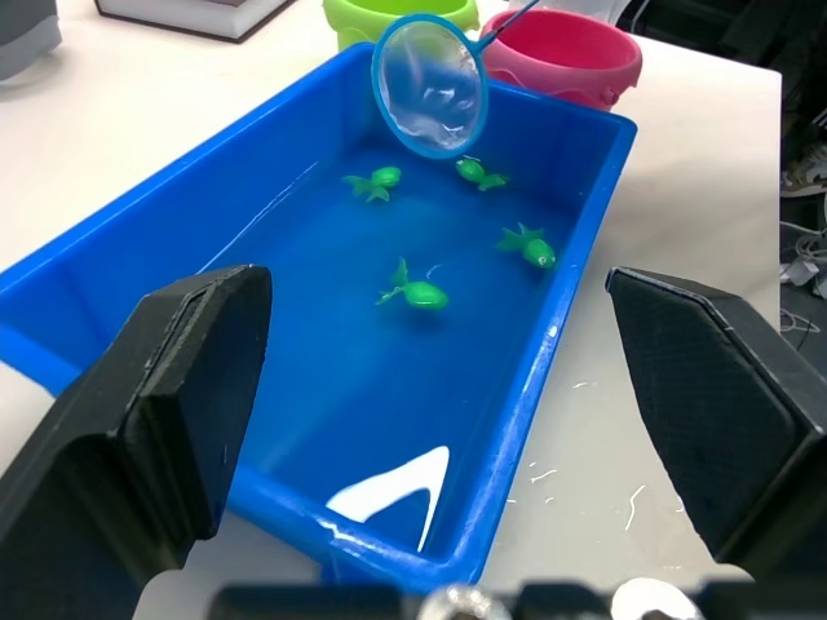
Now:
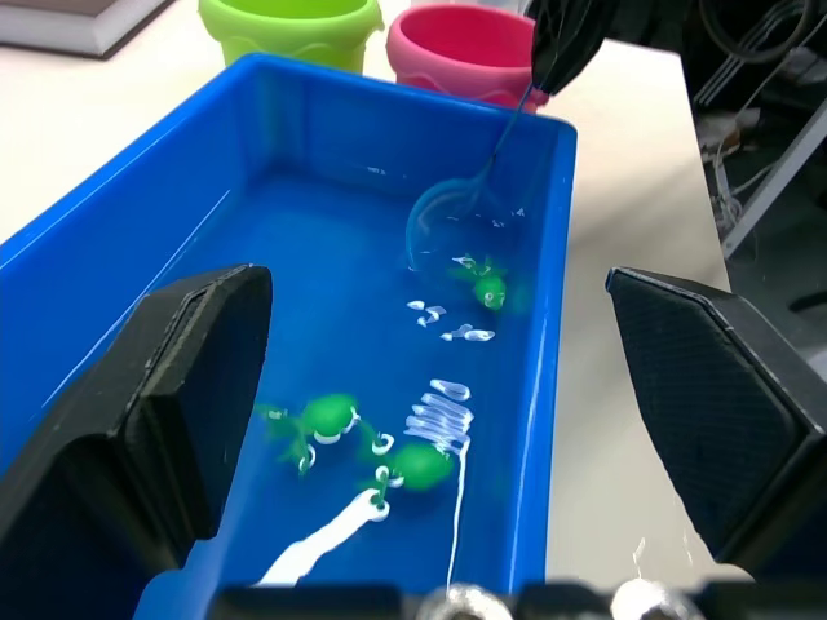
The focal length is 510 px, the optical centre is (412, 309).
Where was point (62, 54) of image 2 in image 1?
[206, 37]
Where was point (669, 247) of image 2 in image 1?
[727, 252]
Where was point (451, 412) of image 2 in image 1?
moved
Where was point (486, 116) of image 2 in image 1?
[556, 110]
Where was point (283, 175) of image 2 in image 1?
[374, 149]
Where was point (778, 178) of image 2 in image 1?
out of view
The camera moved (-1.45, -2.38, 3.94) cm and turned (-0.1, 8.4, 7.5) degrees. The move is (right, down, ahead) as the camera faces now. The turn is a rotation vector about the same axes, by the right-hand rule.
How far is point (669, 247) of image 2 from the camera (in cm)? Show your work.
In image 1: (727, 252)
Lens distortion: small
Corrected for the turn = (727, 252) rotated by (0.1, -8.4, -7.5) degrees = (623, 222)
Disparity in x = 623 - 669 = -46 px
Pixels from centre = 623 - 412 = 211 px
Depth = (focal length × move right - pixels from centre × move ahead) / disparity = (510 × (-1.45) - 211 × 3.94) / (-46) = (-739.5 - 831.34) / (-46) = -1570.84 / (-46) = 34.1 cm
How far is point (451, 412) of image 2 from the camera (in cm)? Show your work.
In image 1: it moved, so can't triangulate
Depth ≈ 21.0 cm
